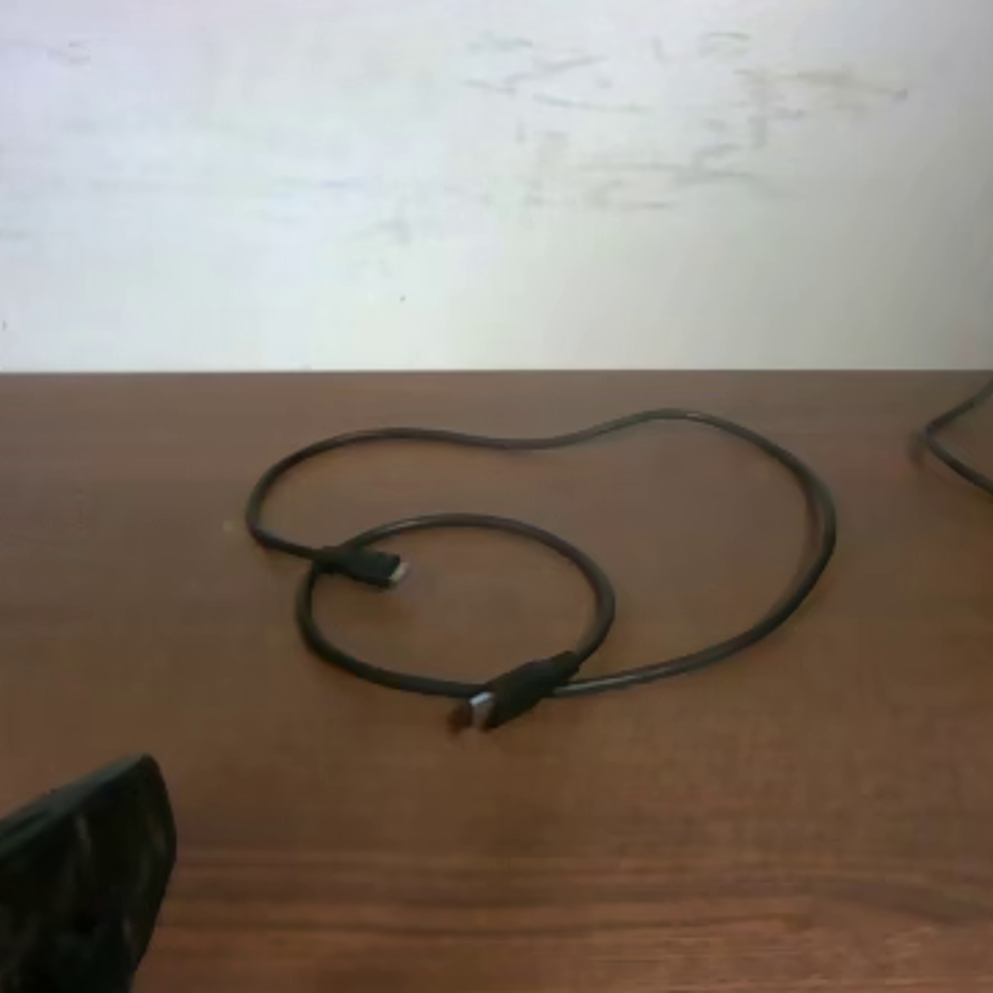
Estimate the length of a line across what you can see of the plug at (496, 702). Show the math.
Physical size ≈ 5.5 cm
Endpoints: (452, 727), (578, 658)
Size in pixels = sqrt((578 - 452)^2 + (727 - 658)^2) = 144 px
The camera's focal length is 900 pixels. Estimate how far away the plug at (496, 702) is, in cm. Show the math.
Depth = focal length * physical size / size in pixels = 900 * 5.5 / 144 = 34.4 cm
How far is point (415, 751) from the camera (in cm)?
32.3
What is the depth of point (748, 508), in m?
0.470
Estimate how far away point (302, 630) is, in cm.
37.8
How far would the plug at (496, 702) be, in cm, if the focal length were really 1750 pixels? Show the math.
Depth = focal length * physical size / size in pixels = 1750 * 5.5 / 144 = 66.8 cm
